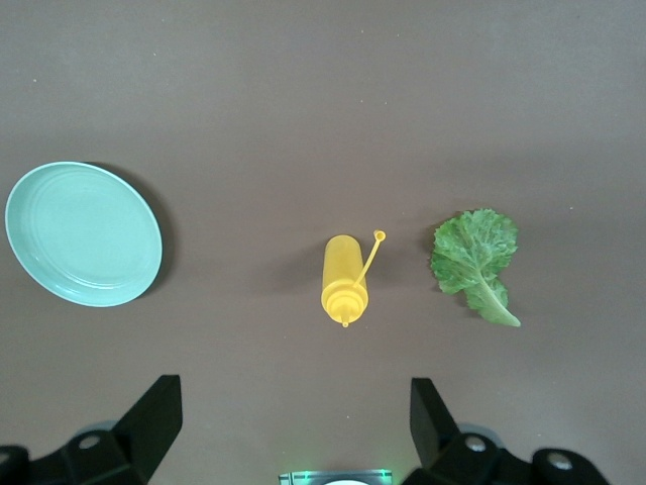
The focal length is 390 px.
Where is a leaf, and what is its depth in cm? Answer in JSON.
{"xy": [474, 250], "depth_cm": 49.9}
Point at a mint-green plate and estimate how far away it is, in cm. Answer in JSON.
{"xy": [84, 234], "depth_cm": 51.8}
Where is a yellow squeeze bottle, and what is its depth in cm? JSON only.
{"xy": [344, 297], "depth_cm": 38.1}
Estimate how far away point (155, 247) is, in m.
0.51
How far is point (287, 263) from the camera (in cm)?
53.3
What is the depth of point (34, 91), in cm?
45.9
